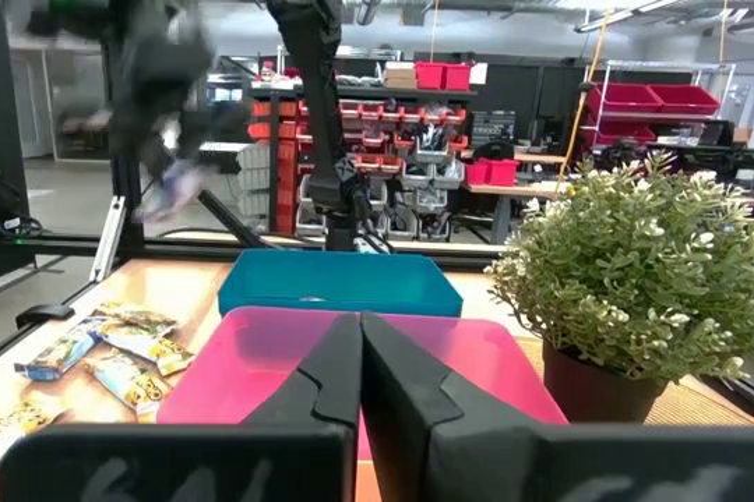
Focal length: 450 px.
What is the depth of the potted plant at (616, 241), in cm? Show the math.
Actual span ≈ 15.7 cm
Edge pixels: (582, 165), (679, 378)
Span in the image = √((679 − 582)² + (378 − 165)²) = 234 px
Distance = focal length × actual span ÷ span in the image = 450 × 15.7 ÷ 234 = 30.2 cm
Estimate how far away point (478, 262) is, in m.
0.790
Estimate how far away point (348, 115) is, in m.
2.315
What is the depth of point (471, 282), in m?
0.733
